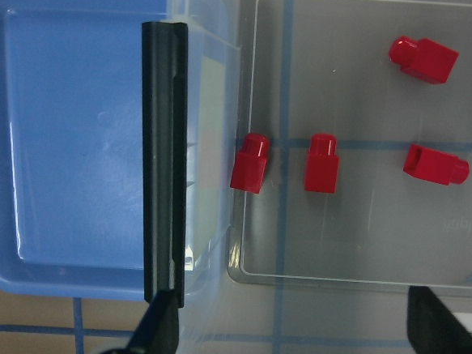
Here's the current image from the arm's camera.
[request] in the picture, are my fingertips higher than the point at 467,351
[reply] Yes.
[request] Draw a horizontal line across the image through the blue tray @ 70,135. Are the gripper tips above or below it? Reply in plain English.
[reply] The gripper tips appear below the blue tray @ 70,135 in the image.
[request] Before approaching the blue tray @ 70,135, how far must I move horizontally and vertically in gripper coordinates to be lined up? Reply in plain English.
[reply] In the gripper frame, pointing the fingers straight at the blue tray @ 70,135 calls for a shift of 22.1 centimetres to the left and 5.7 centimetres up.
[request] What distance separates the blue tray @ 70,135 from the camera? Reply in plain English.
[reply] The camera is separated from the blue tray @ 70,135 by 40.7 centimetres.
